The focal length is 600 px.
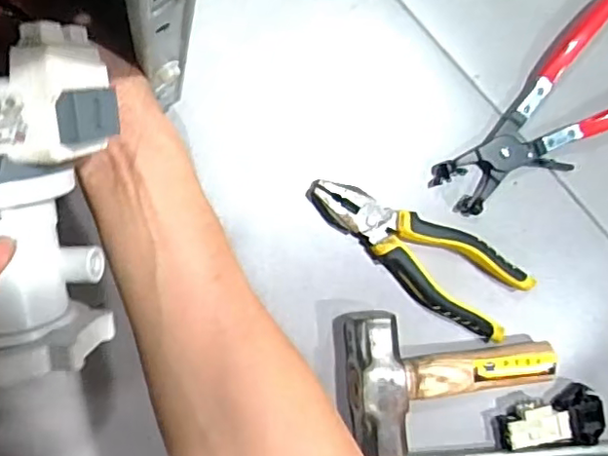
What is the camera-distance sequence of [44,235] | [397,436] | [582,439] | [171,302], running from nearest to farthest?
[44,235], [171,302], [397,436], [582,439]

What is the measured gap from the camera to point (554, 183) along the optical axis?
1.691ft

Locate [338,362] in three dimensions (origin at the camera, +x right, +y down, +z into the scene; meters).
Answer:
(0.026, 0.107, 0.483)

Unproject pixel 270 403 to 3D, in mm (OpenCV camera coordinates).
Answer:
(-16, 83, 286)

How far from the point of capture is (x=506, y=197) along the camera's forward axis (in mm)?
507

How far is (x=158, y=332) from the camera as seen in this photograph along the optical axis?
29.6 centimetres

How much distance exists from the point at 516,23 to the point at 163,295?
0.38 meters

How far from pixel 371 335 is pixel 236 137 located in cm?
18.3

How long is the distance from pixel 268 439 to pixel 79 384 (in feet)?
0.73

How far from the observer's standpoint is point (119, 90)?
0.974ft

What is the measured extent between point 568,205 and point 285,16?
273 mm

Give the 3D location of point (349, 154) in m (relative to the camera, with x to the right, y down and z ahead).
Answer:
(0.034, -0.057, 0.480)

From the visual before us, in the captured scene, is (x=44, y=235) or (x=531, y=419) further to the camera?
(x=531, y=419)

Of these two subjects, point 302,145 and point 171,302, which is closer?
point 171,302

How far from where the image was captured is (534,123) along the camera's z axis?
1.670ft

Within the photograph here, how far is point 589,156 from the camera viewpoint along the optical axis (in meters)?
0.98

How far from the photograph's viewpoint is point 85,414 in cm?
44.4

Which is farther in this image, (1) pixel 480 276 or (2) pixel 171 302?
(1) pixel 480 276

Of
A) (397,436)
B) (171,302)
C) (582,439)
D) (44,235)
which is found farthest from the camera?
(582,439)

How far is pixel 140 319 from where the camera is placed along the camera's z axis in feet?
0.99

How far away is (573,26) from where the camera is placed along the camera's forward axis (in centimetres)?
51.6

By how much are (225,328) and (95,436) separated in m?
0.22

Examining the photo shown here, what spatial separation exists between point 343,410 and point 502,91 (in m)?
0.29
